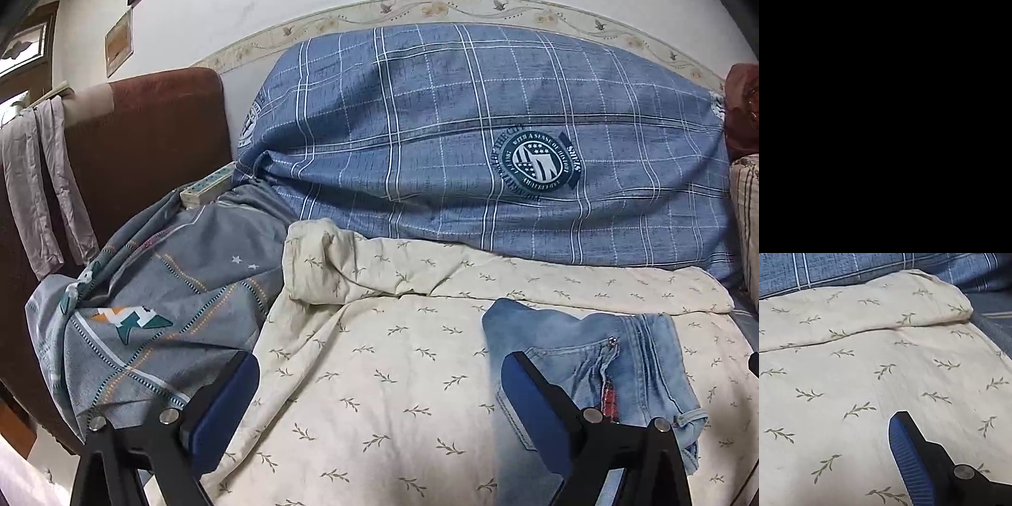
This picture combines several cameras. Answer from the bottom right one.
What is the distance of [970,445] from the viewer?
0.227 m

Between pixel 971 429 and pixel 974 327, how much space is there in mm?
154

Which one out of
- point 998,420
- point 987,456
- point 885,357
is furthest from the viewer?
point 885,357

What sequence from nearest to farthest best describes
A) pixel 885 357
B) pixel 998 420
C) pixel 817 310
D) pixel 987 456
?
pixel 987 456 < pixel 998 420 < pixel 885 357 < pixel 817 310

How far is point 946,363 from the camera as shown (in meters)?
0.292

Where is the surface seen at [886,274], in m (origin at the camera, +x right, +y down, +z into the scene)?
(0.005, -0.151, 0.403)

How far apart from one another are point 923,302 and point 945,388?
0.116 meters

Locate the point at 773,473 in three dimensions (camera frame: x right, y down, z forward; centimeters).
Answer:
(-8.2, 7.5, 20.4)

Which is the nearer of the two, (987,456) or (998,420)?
(987,456)

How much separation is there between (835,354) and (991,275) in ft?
1.070

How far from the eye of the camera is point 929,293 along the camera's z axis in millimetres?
344

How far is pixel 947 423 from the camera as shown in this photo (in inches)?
9.49

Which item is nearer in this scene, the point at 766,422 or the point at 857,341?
the point at 766,422

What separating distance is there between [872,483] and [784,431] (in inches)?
3.50

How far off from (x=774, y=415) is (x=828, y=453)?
0.066m

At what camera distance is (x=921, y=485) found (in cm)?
9.0

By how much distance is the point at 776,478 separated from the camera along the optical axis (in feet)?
0.661

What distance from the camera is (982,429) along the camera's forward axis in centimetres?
23.9

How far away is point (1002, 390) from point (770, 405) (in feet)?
0.726

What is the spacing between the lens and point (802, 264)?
37.4 centimetres

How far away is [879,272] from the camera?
0.396 meters

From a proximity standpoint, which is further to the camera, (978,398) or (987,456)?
(978,398)

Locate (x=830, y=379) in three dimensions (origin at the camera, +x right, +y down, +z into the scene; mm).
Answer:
(-52, 0, 270)
